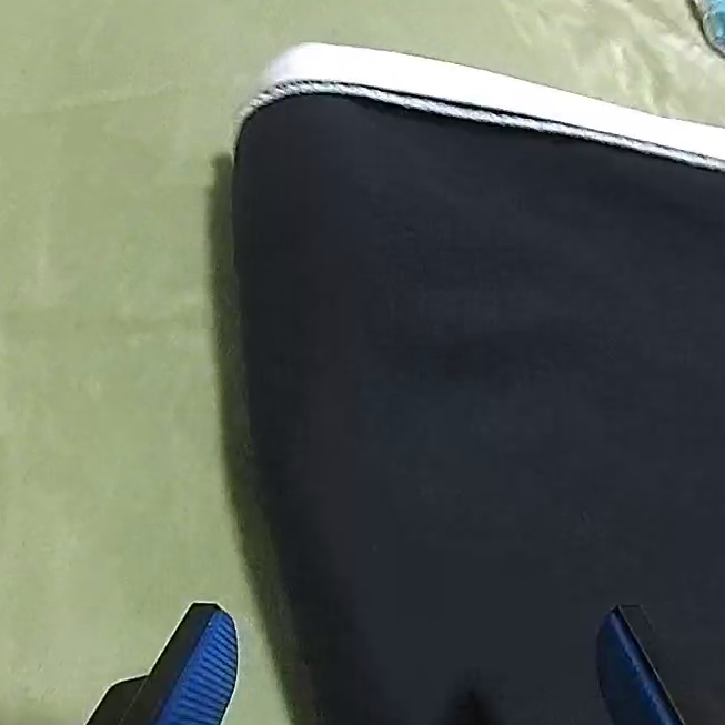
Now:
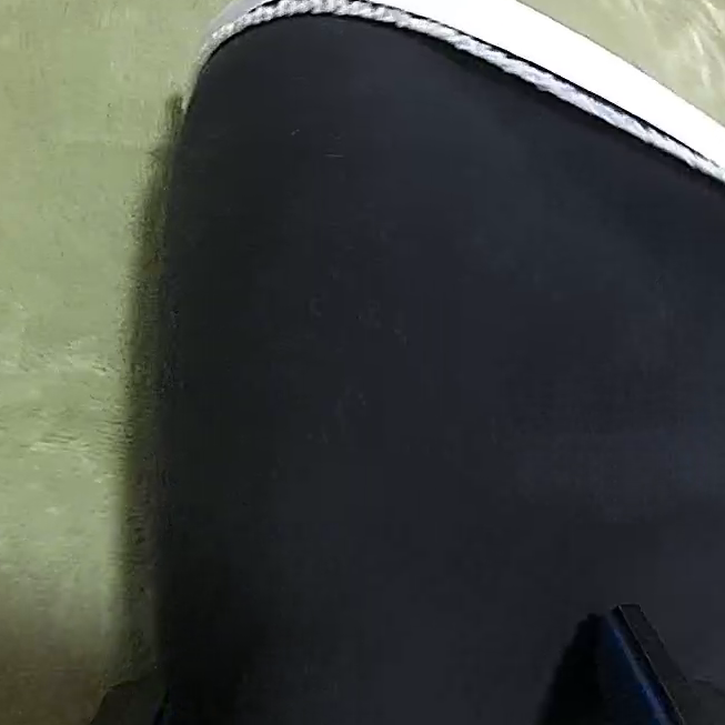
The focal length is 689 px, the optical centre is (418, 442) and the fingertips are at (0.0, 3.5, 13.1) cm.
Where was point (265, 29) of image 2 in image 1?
[271, 109]
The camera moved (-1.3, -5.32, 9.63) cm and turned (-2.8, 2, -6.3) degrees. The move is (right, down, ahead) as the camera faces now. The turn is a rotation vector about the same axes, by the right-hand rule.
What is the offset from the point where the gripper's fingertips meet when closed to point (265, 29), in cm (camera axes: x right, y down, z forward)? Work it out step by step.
Same point in image 1: (271, 109)
Lens distortion: too large to triangulate
Depth ~ 11.7 cm
Right of the camera ~ -3.0 cm
Down from the camera ~ -8.2 cm
Offset = (right, down, depth) - fingertips = (-3.0, -8.2, 11.7) - (0.0, 3.5, 13.1) = (-3.0, -11.7, -1.4) cm
Would closing now pinch that exact spot? no
